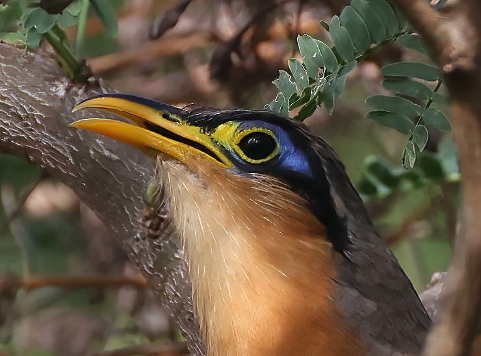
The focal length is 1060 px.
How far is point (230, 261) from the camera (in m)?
0.263
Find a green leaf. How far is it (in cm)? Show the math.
Location: (411, 71)
Edges: (381, 68), (440, 73)
Apparent span = √((440 - 381)² + (73 - 68)²) = 59 px
True span ≈ 1.5 cm
Depth = focal length · true span / apparent span = 1060 · 1.5 / 59 = 26.9 cm
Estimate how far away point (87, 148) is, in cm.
30.6
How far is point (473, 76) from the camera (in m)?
0.167
